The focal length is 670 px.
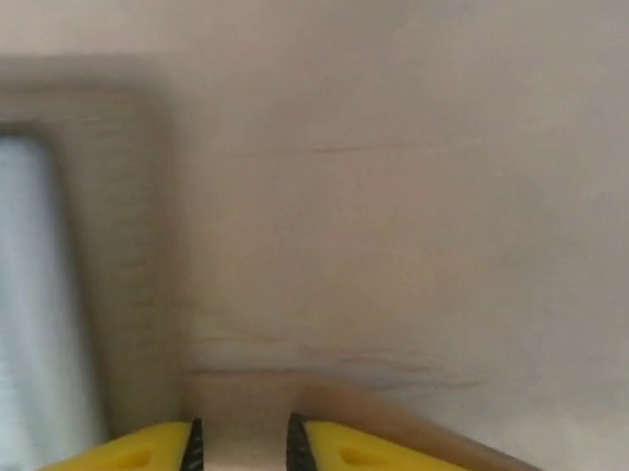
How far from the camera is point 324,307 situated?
0.294 feet

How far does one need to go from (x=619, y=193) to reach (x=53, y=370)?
7.8cm

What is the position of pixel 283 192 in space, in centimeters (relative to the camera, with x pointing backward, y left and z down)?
(-8.3, 0.4, -0.5)

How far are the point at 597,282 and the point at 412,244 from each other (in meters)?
0.024

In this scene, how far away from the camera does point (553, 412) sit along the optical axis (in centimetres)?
9.7

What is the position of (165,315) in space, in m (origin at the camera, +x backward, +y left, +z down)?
(-0.090, 0.020, 0.011)

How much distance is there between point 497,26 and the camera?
0.245 ft

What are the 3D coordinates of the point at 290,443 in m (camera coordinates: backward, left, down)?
(-0.091, 0.003, 0.028)

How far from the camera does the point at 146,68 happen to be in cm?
7.6

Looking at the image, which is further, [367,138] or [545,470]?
[545,470]

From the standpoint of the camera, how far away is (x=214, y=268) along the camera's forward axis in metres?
0.087

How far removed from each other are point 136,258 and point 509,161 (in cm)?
4.8

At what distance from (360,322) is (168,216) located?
0.095 feet

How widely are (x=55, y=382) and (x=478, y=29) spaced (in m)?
0.074

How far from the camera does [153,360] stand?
0.093m

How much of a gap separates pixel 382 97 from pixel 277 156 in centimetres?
1.4

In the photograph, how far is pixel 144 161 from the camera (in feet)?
0.265

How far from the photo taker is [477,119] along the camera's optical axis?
0.079 metres

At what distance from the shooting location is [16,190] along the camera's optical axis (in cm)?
8.2

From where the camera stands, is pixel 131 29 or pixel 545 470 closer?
pixel 131 29
